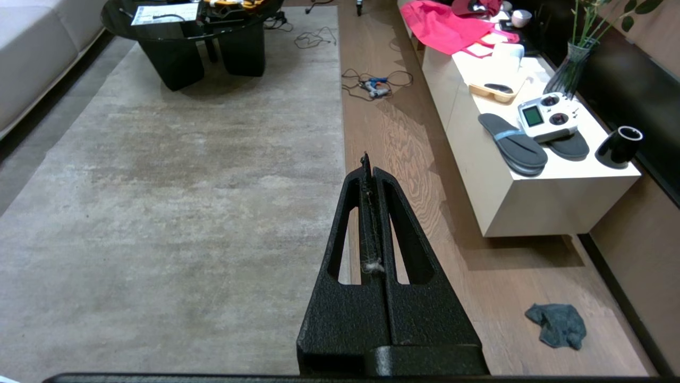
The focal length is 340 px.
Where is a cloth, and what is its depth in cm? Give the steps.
Location: (557, 324)
Opposite edges: (555, 348), (556, 303)
Span in pixels = √((556 - 555)² + (348 - 303)²) = 45 px
Actual span ≈ 13.3 cm
Depth = focal length · actual span / span in pixels = 340 · 13.3 / 45 = 100.5 cm
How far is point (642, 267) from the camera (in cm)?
104.5
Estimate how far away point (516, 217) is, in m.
1.114
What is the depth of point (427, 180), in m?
1.521
